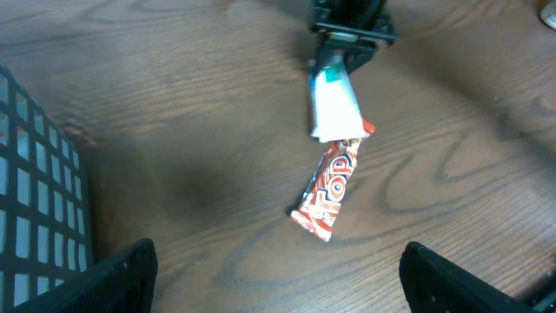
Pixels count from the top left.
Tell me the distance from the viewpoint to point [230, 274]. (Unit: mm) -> 308
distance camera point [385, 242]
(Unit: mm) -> 342
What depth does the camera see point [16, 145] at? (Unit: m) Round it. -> 0.20
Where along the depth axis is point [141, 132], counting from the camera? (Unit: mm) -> 371
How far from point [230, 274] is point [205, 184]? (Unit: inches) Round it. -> 4
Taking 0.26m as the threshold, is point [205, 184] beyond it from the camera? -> yes
